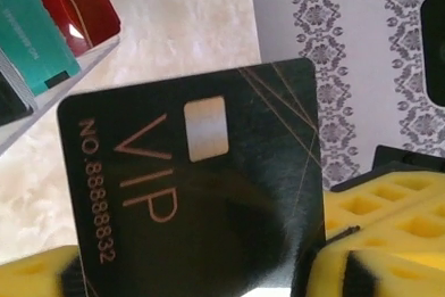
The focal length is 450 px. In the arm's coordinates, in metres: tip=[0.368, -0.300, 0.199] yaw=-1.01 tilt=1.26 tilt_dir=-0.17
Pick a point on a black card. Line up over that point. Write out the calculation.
Black card: at (200, 205)
Where the gripper would land: (219, 269)
Offset right in the picture ~ -0.013 m
Offset up in the picture ~ 0.012 m
Picture right, in the arm's axes = (cos(yaw), sin(yaw)) = (cos(-1.01), sin(-1.01)) = (0.532, -0.847)
Picture up, in the arm's axes = (-sin(yaw), cos(yaw)) = (0.847, 0.532)
Move = offset right * picture right + offset up * picture up = -0.013 * (0.532, -0.847) + 0.012 * (0.847, 0.532) = (0.003, 0.017) m
Target = tip + move = (0.368, -0.300) + (0.003, 0.017) = (0.371, -0.283) m
Distance to move = sqrt(0.003**2 + 0.017**2) = 0.017 m
Lined up before the move (within 0.02 m)? 0.017 < 0.02, so yes
